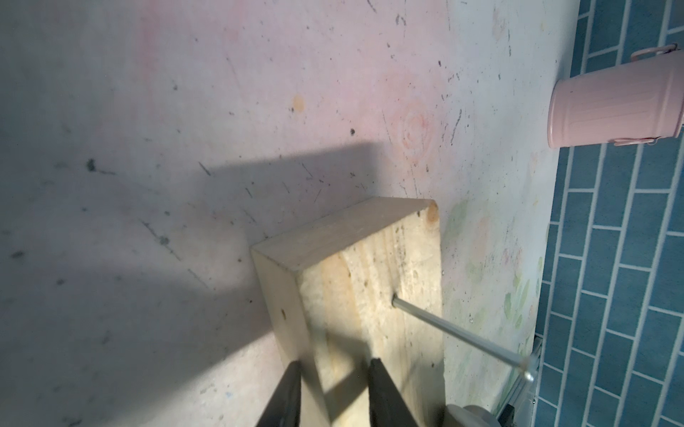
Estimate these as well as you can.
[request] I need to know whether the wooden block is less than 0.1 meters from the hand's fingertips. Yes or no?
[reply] Yes
